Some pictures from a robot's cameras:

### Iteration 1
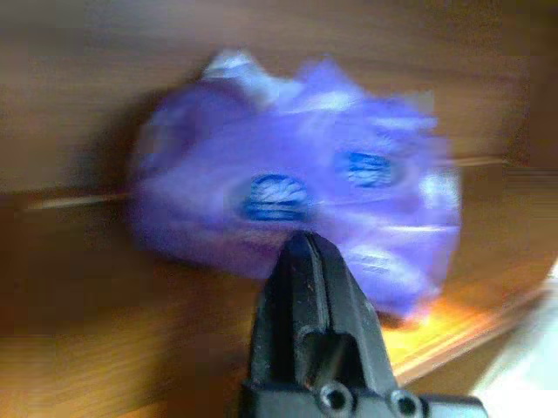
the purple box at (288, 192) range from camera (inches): 5.0

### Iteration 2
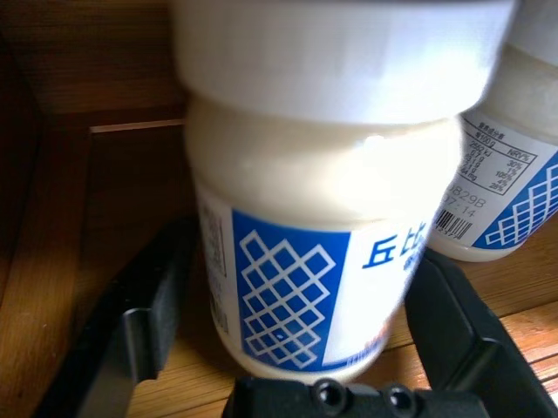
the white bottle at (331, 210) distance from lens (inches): 2.3
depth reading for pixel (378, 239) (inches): 2.6
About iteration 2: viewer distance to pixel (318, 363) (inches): 3.5

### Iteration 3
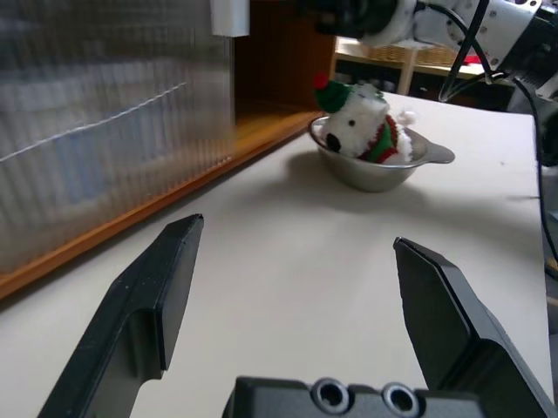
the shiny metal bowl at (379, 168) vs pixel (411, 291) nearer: pixel (411, 291)
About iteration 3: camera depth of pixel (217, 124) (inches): 12.2
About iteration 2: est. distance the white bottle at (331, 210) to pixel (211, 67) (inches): 1.3
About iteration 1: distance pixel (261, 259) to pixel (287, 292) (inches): 1.8
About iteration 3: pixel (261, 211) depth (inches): 12.2
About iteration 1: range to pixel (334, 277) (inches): 3.1
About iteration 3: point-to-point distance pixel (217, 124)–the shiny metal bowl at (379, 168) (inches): 6.1
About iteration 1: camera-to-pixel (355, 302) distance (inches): 3.0
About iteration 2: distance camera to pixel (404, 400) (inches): 2.4
